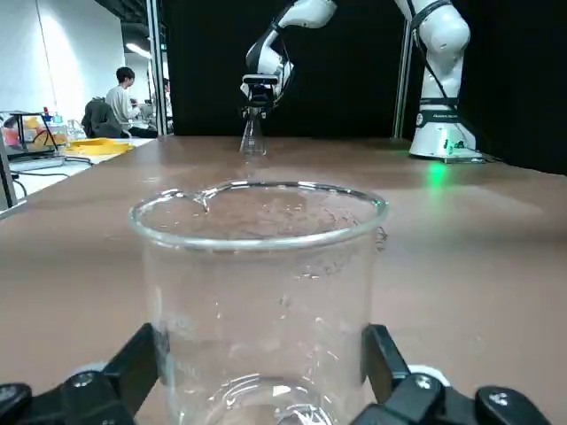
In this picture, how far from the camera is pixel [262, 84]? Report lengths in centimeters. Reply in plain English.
Measured from the camera, pixel [262, 84] is 85.1 centimeters away.
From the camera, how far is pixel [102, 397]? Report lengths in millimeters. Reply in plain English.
Looking through the camera, pixel [102, 397] is about 88 millimeters away.
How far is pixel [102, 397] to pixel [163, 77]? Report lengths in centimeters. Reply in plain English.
Straight-line distance, pixel [102, 397] to pixel [163, 77]: 167.6 centimeters.
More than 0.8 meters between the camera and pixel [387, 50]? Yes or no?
yes
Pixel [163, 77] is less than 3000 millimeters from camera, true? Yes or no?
yes
